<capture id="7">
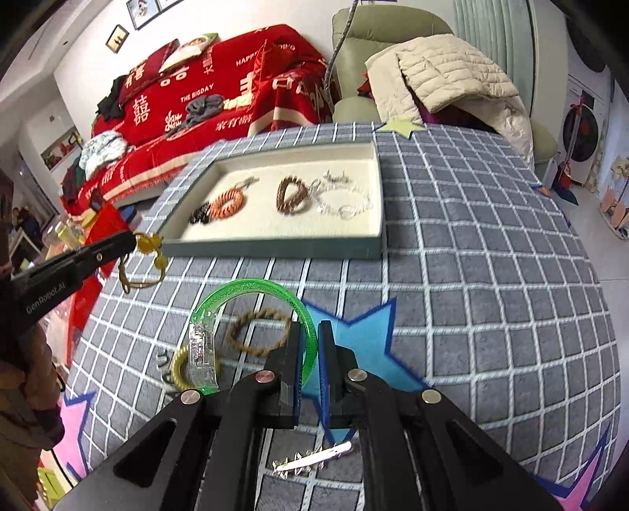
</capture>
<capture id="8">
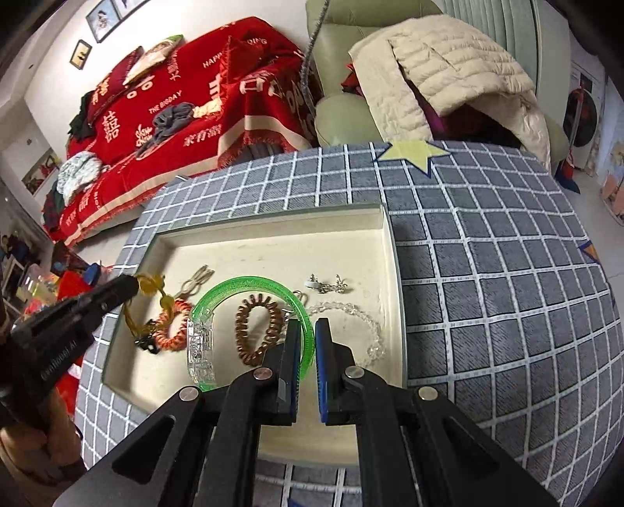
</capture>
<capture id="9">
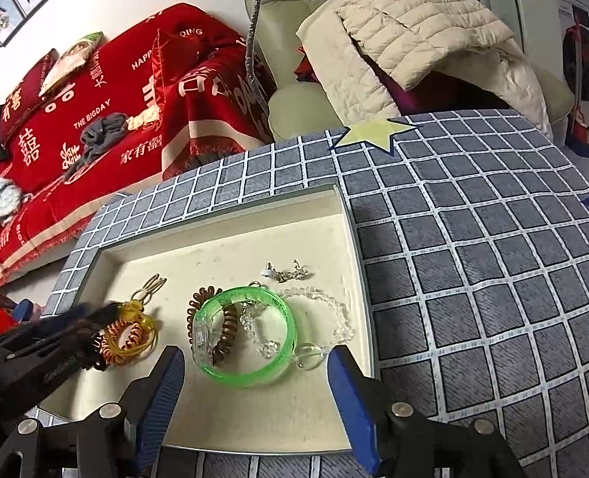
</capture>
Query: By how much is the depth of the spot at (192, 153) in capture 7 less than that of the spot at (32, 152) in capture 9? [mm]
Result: 299 mm
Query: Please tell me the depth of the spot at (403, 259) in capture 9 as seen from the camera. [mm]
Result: about 228 mm
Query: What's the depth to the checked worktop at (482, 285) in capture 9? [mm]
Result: about 191 mm
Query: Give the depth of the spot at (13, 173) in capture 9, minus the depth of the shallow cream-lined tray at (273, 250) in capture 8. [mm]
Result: 1192 mm
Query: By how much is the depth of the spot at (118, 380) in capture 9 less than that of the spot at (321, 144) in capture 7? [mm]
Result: 139 mm
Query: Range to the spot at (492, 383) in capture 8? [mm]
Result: about 128 mm
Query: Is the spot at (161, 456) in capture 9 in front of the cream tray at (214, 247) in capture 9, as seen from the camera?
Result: yes
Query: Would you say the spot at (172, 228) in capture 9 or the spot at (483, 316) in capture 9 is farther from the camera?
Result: the spot at (172, 228) in capture 9
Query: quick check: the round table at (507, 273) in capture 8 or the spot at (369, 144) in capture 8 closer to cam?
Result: the round table at (507, 273) in capture 8
